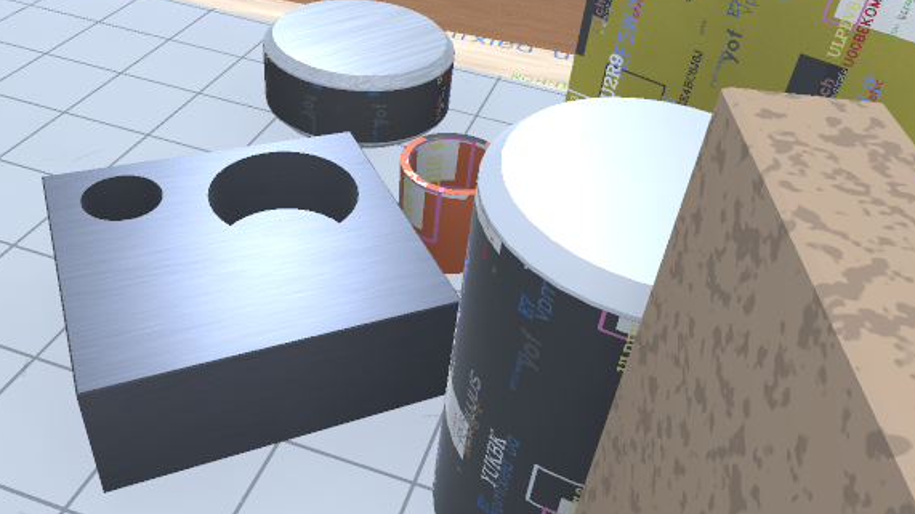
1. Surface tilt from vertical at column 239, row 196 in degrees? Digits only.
0
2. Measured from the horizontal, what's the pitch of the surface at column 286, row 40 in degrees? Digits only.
1
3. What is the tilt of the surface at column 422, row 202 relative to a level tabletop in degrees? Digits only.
88
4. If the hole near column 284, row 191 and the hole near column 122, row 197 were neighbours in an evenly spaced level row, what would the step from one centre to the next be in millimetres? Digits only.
49
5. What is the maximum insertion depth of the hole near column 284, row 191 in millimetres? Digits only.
24
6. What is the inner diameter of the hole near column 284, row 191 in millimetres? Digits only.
47
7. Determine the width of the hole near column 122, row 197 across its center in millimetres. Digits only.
24
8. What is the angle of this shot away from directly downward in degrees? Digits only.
51
